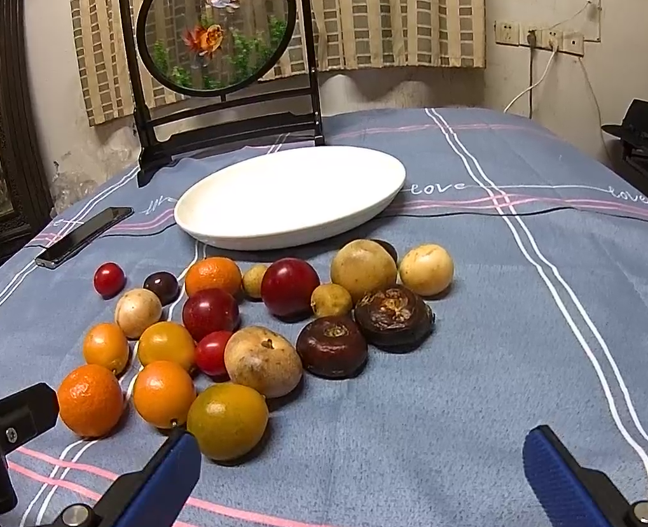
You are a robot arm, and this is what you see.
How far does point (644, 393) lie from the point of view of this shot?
Roughly 15.9 cm

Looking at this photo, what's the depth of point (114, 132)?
Roughly 138.7 cm

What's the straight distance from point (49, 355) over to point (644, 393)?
Roughly 44.1 cm

